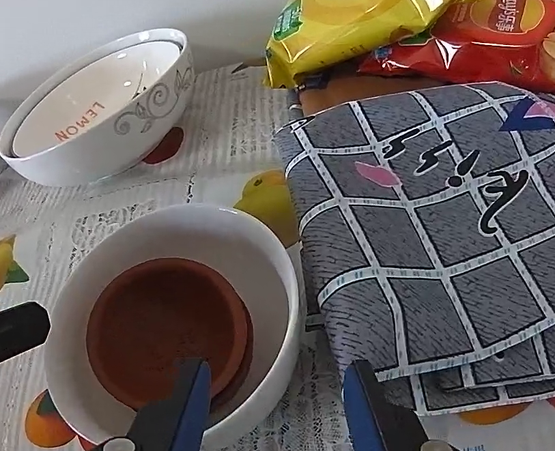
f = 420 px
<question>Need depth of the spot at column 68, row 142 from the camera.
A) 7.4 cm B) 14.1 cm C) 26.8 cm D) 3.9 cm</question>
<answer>C) 26.8 cm</answer>
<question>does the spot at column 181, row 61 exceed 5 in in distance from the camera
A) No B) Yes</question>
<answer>B) Yes</answer>
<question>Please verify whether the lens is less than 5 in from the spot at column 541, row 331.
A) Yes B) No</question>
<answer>B) No</answer>
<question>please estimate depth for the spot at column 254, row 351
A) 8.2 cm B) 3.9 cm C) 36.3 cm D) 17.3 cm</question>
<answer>D) 17.3 cm</answer>
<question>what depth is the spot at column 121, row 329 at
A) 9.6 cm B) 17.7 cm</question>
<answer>B) 17.7 cm</answer>
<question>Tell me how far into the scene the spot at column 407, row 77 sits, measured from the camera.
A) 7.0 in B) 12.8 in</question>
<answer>B) 12.8 in</answer>
